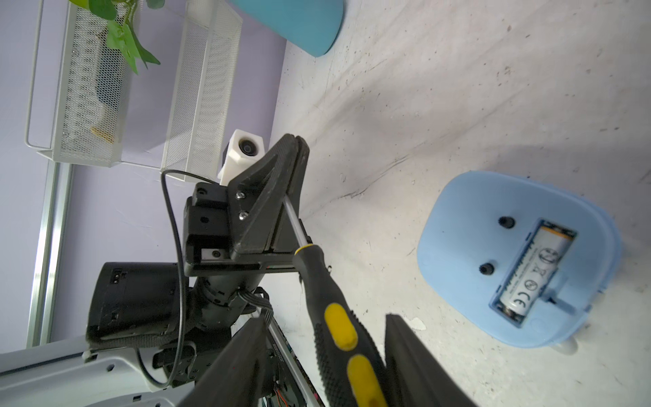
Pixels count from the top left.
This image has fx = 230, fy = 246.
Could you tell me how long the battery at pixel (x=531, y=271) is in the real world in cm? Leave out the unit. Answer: 5.7
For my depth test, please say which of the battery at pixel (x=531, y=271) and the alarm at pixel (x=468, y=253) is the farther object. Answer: alarm
